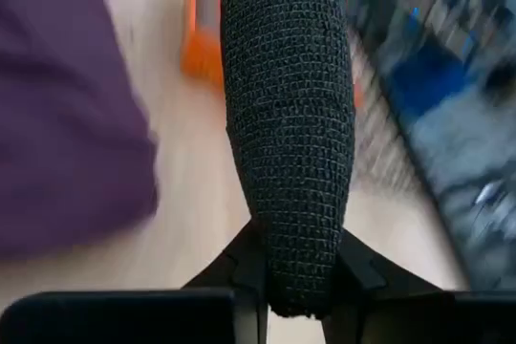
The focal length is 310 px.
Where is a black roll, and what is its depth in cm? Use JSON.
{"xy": [284, 143], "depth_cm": 7.9}
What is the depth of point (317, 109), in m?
0.08
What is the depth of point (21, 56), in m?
0.13
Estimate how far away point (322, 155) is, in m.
0.08
